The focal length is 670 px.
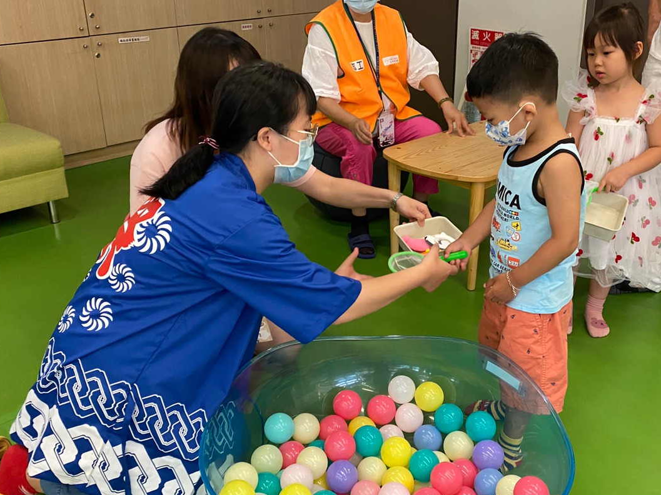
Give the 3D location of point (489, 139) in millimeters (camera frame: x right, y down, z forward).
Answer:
(722, -489, 3023)

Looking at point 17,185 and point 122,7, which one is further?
point 122,7

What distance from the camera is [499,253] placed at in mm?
1783

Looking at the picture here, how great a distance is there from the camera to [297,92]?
5.04 feet

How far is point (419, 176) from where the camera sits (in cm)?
333

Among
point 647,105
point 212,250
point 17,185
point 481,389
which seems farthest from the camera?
point 17,185

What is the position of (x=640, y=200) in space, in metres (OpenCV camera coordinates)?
(1.11, -0.17, 2.36)

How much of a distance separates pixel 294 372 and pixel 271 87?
2.75ft

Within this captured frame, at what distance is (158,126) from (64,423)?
98 cm

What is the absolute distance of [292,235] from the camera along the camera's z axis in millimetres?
3448

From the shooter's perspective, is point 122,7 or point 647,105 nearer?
point 647,105

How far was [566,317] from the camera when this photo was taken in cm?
181

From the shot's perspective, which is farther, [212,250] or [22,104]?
[22,104]

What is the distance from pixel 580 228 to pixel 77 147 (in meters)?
3.84

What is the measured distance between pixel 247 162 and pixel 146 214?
0.26 m

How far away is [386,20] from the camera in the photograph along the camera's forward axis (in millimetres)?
3223

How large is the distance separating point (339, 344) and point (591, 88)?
4.23 ft

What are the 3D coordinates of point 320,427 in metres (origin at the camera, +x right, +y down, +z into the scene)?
(-0.03, 0.52, 1.93)

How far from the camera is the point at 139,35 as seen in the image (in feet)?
15.4

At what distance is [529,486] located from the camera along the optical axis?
157cm

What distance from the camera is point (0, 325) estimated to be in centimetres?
273

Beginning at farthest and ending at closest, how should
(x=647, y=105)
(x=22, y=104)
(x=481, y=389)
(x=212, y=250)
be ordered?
(x=22, y=104) → (x=647, y=105) → (x=481, y=389) → (x=212, y=250)

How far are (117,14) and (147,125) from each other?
2.68m
